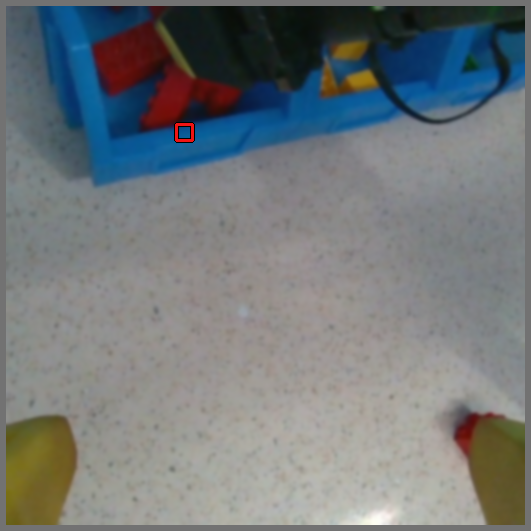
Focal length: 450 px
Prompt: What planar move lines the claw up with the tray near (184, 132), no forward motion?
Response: left by 59 mm, up by 24 mm

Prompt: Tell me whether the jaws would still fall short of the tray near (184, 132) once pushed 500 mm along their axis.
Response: no

